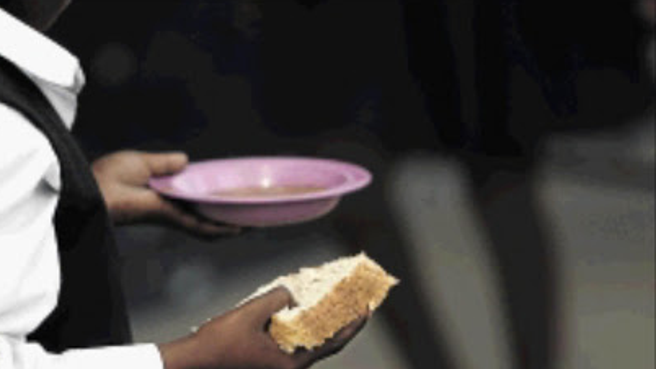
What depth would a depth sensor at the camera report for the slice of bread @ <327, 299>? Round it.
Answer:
The range from the camera to the slice of bread @ <327, 299> is 1.4 m.
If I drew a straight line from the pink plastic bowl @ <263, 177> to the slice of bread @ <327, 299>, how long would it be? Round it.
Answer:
The pink plastic bowl @ <263, 177> and the slice of bread @ <327, 299> are 0.4 m apart.
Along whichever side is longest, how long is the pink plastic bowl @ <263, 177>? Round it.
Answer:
Measured along its longest side, the pink plastic bowl @ <263, 177> is about 0.2 m.
